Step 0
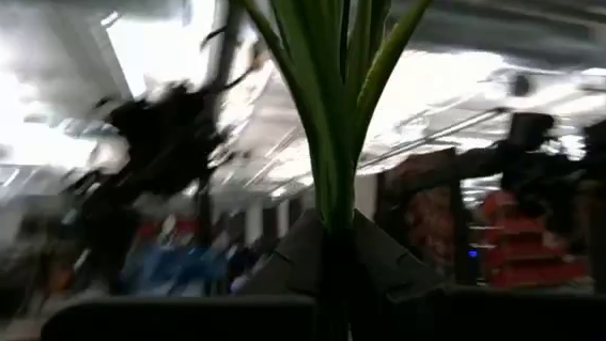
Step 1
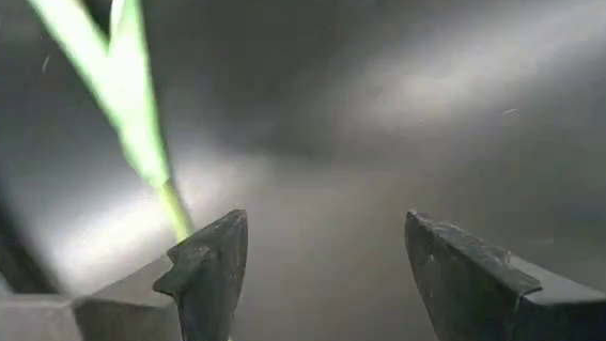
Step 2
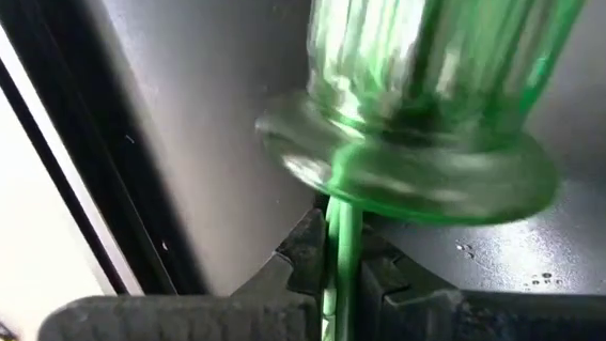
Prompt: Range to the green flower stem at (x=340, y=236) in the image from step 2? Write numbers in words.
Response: Eight centimetres

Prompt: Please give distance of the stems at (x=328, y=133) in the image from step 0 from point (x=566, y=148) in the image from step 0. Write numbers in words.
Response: Seventy-six centimetres

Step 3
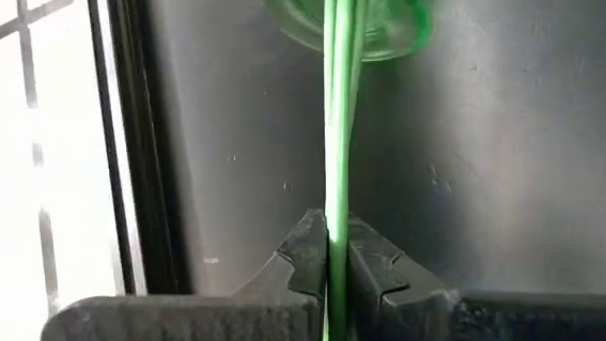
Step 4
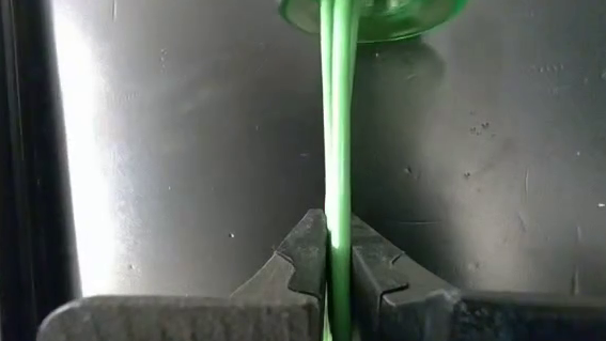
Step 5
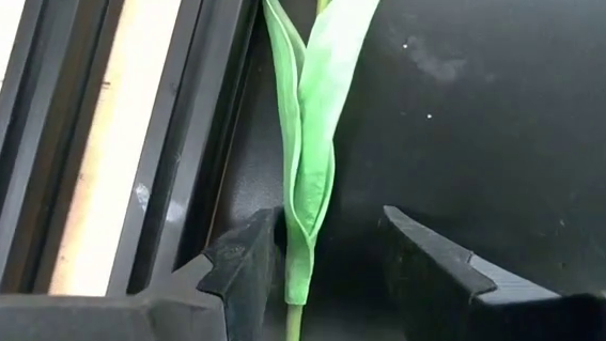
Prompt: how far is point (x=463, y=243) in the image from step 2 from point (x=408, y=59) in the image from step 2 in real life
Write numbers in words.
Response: Seven centimetres

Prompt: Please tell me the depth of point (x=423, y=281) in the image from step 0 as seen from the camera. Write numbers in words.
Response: Six centimetres

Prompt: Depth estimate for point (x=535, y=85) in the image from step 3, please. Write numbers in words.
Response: Thirteen centimetres

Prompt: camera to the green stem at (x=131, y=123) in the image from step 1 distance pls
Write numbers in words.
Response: Eighteen centimetres

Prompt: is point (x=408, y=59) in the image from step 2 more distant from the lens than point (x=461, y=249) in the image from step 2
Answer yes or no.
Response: No

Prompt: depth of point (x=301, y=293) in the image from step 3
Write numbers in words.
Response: Six centimetres

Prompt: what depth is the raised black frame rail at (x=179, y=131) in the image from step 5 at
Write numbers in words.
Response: Twelve centimetres

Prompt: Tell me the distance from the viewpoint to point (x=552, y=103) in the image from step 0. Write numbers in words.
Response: Three hundred twenty centimetres

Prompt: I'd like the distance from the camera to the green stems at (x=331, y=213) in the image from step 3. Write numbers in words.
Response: Nine centimetres

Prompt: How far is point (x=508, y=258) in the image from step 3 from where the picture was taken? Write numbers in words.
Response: Thirteen centimetres

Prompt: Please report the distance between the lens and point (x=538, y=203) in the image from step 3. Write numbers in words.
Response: Thirteen centimetres

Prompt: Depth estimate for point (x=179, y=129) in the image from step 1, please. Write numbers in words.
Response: Eighteen centimetres

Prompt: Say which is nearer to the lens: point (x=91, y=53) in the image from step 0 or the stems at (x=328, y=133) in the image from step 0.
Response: The stems at (x=328, y=133) in the image from step 0

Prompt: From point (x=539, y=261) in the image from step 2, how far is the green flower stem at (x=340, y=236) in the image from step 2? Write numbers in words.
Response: Seven centimetres

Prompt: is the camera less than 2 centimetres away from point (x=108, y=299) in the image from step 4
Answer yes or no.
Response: No

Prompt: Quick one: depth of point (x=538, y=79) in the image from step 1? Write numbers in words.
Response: Eighteen centimetres

